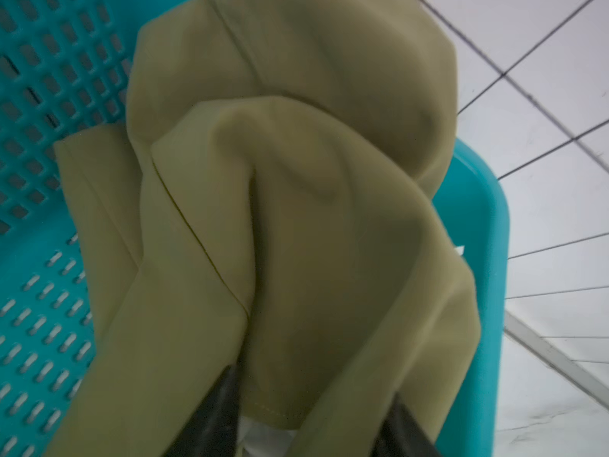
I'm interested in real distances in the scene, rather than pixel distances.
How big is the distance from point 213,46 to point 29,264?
0.153 meters

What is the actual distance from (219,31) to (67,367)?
176 mm

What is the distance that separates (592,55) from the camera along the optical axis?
4.96 inches

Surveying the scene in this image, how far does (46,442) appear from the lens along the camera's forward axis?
123 millimetres

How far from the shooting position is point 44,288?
0.458 feet

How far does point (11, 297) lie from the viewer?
5.22 inches

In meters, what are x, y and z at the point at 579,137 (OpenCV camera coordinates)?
(0.152, -0.047, 0.152)

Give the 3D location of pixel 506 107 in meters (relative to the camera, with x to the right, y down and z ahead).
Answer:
(0.115, -0.065, 0.155)

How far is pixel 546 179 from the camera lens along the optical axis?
6.89 inches

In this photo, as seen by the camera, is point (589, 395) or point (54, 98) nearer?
point (54, 98)

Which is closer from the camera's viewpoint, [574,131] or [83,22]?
[83,22]

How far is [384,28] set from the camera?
0.086 meters

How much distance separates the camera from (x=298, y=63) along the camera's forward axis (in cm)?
9.4

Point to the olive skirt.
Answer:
[311,236]

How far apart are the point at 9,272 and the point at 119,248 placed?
6.6 centimetres

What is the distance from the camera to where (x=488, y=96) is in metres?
0.154

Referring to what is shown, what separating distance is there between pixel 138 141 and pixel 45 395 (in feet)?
0.436

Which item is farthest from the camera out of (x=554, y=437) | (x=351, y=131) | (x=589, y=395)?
(x=589, y=395)
